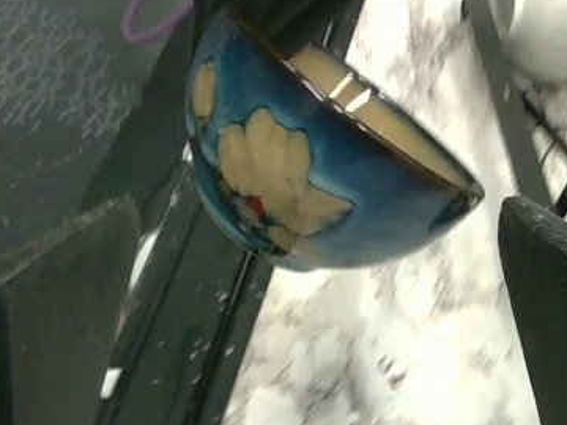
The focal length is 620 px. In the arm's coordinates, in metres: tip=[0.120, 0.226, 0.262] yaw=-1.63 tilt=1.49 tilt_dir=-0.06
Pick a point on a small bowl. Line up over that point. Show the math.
Small bowl: at (318, 175)
Where the gripper would land: (316, 421)
Gap right in the picture: about 0.001 m
Gap up in the picture: about 0.027 m
Picture right, in the arm's axes = (cos(yaw), sin(yaw)) = (cos(-1.63), sin(-1.63)) = (-0.059, -0.998)
Picture up, in the arm's axes = (-sin(yaw), cos(yaw)) = (0.998, -0.059)
Move = gap right * picture right + gap up * picture up = 0.001 * (-0.059, -0.998) + 0.027 * (0.998, -0.059) = (0.027, -0.003) m
New position = tip + move = (0.120, 0.226) + (0.027, -0.003) = (0.147, 0.223) m
Distance to move = sqrt(0.027^2 + (-0.003)^2) = 0.027 m
Lined up already (within 0.02 m)? 0.027 >= 0.02, so no
